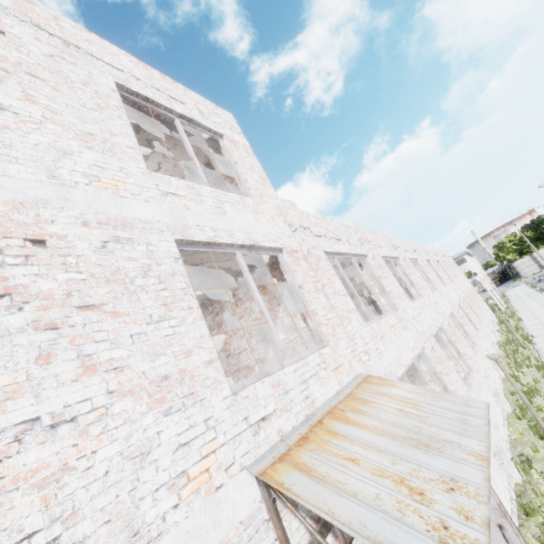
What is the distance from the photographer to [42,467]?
1.85 metres

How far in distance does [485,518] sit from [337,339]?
3231mm

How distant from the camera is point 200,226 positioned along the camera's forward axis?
14.2 ft

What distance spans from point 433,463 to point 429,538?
903 millimetres

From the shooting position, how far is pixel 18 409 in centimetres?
192

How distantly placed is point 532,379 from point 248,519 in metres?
15.5

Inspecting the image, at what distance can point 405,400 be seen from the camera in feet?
13.5

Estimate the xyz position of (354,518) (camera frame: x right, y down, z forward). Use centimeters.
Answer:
(67, 199, 220)

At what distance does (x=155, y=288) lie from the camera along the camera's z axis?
3180 millimetres

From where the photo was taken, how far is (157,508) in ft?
7.01

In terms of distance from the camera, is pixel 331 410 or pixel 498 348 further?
pixel 498 348

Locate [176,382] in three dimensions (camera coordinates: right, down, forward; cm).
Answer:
(-97, 113, 276)

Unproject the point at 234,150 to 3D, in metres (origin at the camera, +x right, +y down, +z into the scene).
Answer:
(-0.95, -3.07, 6.84)

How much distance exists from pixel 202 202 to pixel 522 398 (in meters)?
9.10

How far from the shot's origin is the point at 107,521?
75.5 inches

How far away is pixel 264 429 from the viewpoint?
3.16 m

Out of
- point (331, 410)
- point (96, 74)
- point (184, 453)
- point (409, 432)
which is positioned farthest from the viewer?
point (96, 74)

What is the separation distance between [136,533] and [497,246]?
99.5 metres

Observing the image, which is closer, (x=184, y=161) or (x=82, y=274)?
(x=82, y=274)

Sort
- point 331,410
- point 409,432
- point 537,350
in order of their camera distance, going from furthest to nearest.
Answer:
point 537,350 → point 331,410 → point 409,432

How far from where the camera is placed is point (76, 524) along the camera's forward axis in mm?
1814

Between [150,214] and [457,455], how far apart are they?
15.3ft
